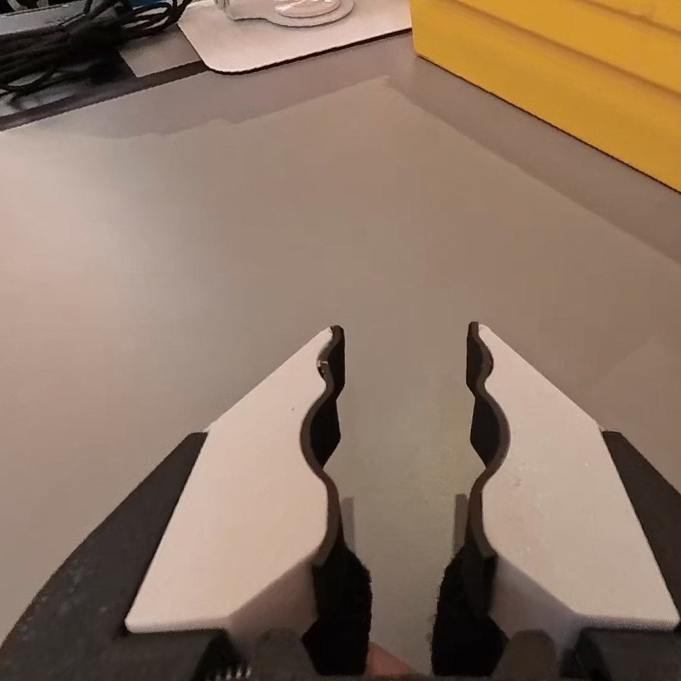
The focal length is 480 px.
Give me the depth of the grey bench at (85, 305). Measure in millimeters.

278

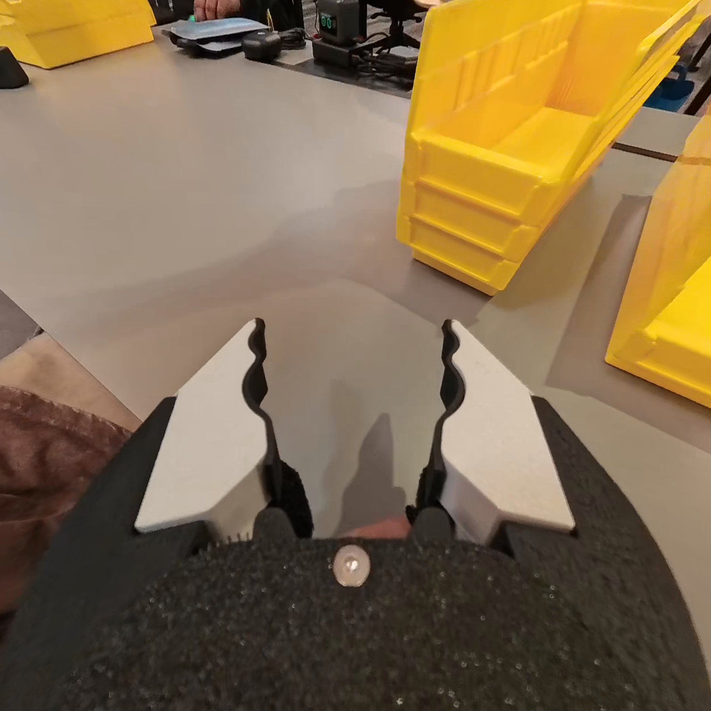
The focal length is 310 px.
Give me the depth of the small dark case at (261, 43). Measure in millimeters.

587

